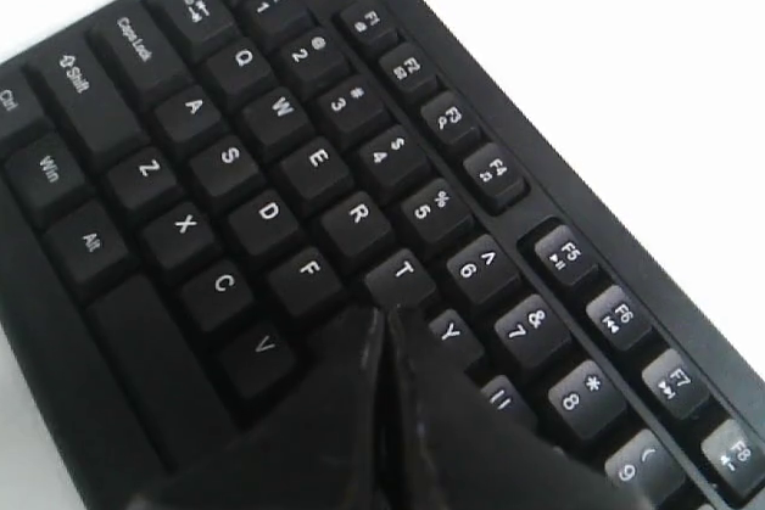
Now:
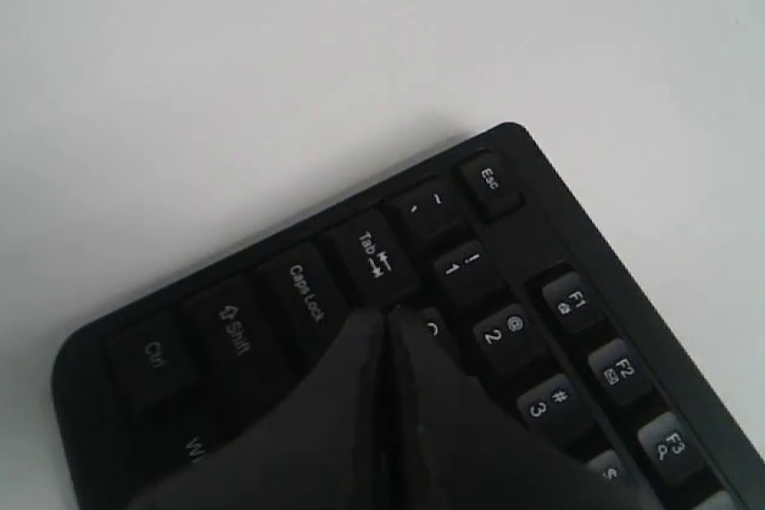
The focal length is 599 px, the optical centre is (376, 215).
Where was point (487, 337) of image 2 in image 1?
[295, 55]
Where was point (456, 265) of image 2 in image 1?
[265, 4]
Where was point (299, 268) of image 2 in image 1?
[126, 20]
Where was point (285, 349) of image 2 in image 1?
[119, 85]
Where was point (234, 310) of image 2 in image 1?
[72, 59]
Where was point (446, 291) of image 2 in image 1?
[258, 25]
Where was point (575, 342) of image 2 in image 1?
[370, 49]
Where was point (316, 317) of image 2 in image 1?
[143, 56]
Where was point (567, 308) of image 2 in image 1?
[363, 25]
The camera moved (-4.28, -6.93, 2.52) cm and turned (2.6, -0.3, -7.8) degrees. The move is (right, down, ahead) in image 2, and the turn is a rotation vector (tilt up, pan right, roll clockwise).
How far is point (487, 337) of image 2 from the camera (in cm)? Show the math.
Match in image 1: (295, 55)
Lens distortion: small
With the camera's turn undone = (295, 55) rotated by (-2.6, 0.3, 7.8) degrees = (319, 75)
Parallax in y = 75 − 337 = -262 px
Pixels from centre = 75 − 215 = -140 px
Depth = (focal length × move down − pixels from centre × move ahead) / parallax = (599 × (-6.93) − (-140) × 2.52) / (-262) = (-4151.07 − (-352.8)) / (-262) = -3798.27 / (-262) = 14.5 cm
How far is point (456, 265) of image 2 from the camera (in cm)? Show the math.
Match in image 1: (265, 4)
Lens distortion: small
With the camera's turn undone = (265, 4) rotated by (-2.6, 0.3, 7.8) degrees = (297, 22)
Parallax in y = 22 − 265 = -243 px
Pixels from centre = 22 − 215 = -193 px
Depth = (focal length × move down − pixels from centre × move ahead) / parallax = (599 × (-6.93) − (-193) × 2.52) / (-243) = (-4151.07 − (-486.36)) / (-243) = -3664.71 / (-243) = 15.1 cm
